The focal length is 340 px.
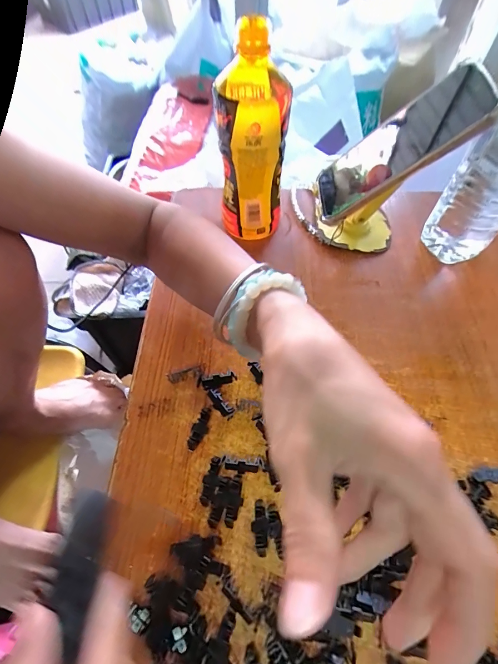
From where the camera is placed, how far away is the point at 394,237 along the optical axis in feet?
1.367

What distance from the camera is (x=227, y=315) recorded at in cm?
20.0

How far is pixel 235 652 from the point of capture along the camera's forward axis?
21.4 centimetres

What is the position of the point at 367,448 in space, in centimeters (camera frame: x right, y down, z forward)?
(4.2, 4.2, 12.1)

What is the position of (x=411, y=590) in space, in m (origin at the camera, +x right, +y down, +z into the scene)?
(0.067, 0.106, 0.139)

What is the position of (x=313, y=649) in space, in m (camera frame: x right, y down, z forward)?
(0.041, 0.202, 0.215)

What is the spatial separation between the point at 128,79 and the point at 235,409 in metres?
1.194

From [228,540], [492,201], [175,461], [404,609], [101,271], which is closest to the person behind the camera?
[404,609]

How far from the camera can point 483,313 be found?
0.354m

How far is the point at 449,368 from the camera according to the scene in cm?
31.8

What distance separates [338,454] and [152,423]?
0.207m

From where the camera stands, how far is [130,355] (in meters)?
0.895

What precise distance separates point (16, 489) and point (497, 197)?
64.7 centimetres

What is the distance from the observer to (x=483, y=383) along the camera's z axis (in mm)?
313

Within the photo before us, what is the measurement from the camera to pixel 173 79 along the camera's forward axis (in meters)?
0.954

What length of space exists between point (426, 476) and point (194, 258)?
19.6 centimetres

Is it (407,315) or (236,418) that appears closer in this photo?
(236,418)

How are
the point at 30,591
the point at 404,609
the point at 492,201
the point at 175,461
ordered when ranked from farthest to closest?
the point at 30,591 → the point at 492,201 → the point at 175,461 → the point at 404,609

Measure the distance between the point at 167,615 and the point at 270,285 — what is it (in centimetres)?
22.7

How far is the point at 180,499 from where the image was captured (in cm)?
26.1

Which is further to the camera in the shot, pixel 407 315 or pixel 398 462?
pixel 407 315

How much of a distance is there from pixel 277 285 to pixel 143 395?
18.3 centimetres

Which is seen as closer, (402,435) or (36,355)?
(402,435)
